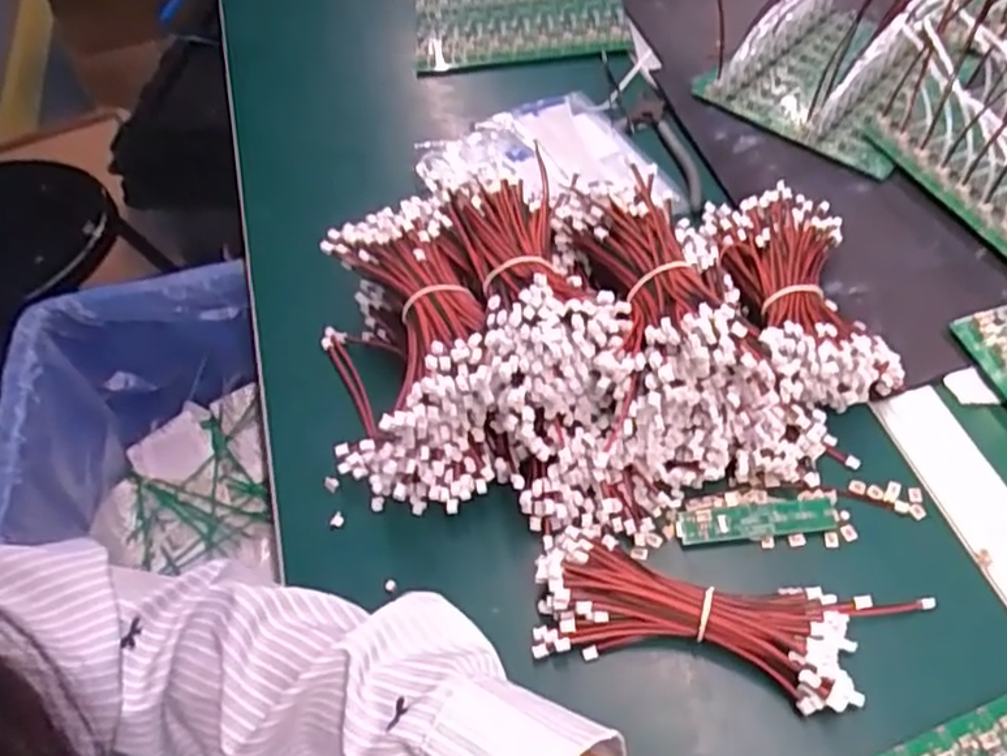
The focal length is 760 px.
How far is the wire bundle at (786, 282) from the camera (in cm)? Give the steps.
Edge pixels: (755, 194), (867, 401)
Real span ≈ 15.0 cm
Span in the image = √((867 - 755)² + (401 - 194)²) = 235 px
Depth = focal length · real span / span in the image = 760 · 15.0 / 235 = 48.5 cm
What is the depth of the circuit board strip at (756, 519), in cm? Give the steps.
Edge pixels: (675, 530), (837, 513)
Real span ≈ 9.0 cm
Span in the image = √((837 - 675)² + (530 - 513)²) = 163 px
Depth = focal length · real span / span in the image = 760 · 9.0 / 163 = 42.0 cm
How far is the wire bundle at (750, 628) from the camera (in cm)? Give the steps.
Edge pixels: (559, 535), (929, 608)
Real span ≈ 18.5 cm
Span in the image = √((929 - 559)² + (608 - 535)²) = 377 px
Depth = focal length · real span / span in the image = 760 · 18.5 / 377 = 37.3 cm
